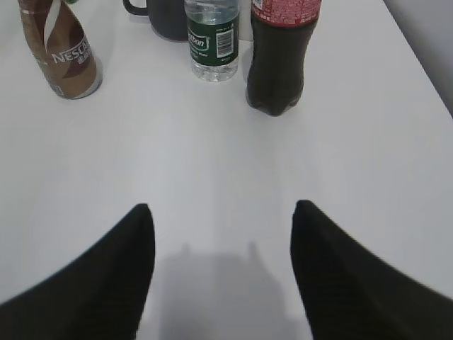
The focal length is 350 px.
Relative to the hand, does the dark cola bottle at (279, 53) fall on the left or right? Right
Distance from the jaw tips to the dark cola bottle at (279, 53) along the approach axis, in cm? 21.5 cm
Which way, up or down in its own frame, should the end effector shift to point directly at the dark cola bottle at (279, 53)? Up
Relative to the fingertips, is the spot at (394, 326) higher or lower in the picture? Lower
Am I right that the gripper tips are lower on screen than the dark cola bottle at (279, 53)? Yes
